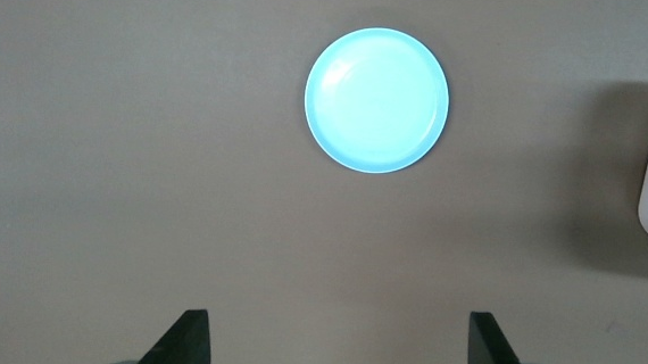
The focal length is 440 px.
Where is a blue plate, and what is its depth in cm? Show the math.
Location: (378, 99)
Edge pixels: (377, 27), (377, 173)
Span in the image = 173 - 27 = 146 px
Real span ≈ 18.7 cm
Depth = focal length * real span / span in the image = 440 * 18.7 / 146 = 56.4 cm
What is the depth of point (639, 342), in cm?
61.5
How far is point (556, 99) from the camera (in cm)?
57.3
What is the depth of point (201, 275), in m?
0.637
